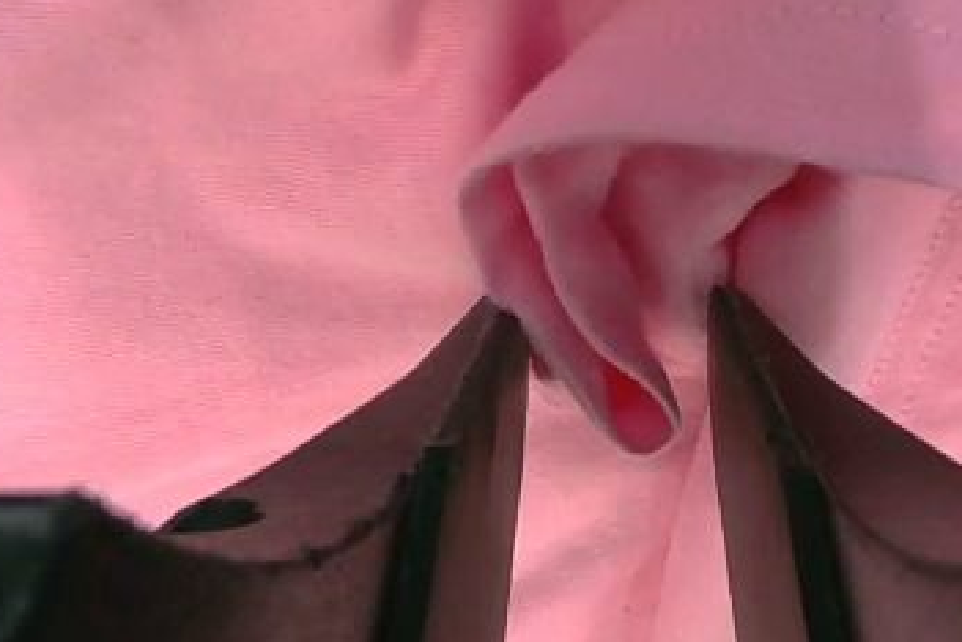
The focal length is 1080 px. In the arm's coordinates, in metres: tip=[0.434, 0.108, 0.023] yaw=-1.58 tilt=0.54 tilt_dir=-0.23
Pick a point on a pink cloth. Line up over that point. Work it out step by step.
Pink cloth: pixel (143, 144)
Where the gripper would land: (614, 316)
Gap right in the picture ≈ -0.059 m
Gap up in the picture ≈ 0.027 m
Picture right, in the arm's axes = (cos(yaw), sin(yaw)) = (cos(-1.58), sin(-1.58)) = (-0.009, -1.000)
Picture up, in the arm's axes = (-sin(yaw), cos(yaw)) = (1.000, -0.009)
Move = gap right × picture right + gap up × picture up = -0.059 × (-0.009, -1.000) + 0.027 × (1.000, -0.009) = (0.028, 0.059) m
Goal = tip + move = (0.434, 0.108) + (0.028, 0.059) = (0.462, 0.167) m
Distance to move = √(0.028² + 0.059²) = 0.065 m
Lined up before moving (within 0.02 m)? 0.065 ≥ 0.02, so no
